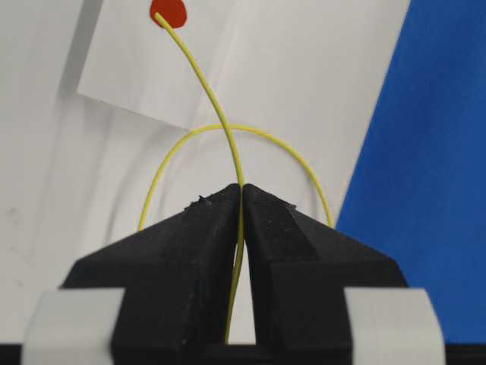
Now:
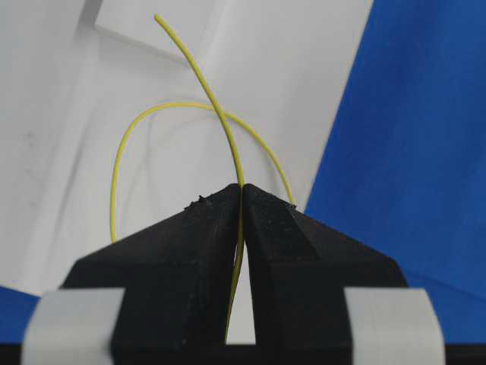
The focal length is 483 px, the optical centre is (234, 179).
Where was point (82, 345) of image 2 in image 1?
on the gripper
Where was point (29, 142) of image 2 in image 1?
[14, 218]
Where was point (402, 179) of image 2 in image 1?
[431, 238]
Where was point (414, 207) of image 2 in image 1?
[443, 269]
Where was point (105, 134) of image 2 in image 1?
[96, 206]
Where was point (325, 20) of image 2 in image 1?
[343, 64]
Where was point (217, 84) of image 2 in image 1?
[220, 144]
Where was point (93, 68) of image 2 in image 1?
[79, 133]
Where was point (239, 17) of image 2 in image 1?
[243, 65]
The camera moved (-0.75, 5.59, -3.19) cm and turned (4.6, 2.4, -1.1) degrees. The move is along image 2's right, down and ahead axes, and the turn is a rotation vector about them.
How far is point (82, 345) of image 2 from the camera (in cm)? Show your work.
Match in image 1: it moves with the camera, so can't triangulate
Depth ~ 6.3 cm
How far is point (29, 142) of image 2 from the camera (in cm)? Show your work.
Match in image 1: (14, 218)
Lens distortion: small
With the camera's turn undone = (14, 218) rotated by (-4.6, -2.4, 1.1) degrees = (-14, 254)
Parallax in y = 254 - 142 = 112 px
Pixels from centre = 254 - 179 = 75 px
Depth = (focal length * move down - pixels from centre * move ahead) / parallax = (483 * 5.59 - 75 * (-3.19)) / 112 = (2699.97 - (-239.25)) / 112 = 2939.22 / 112 = 26.2 cm
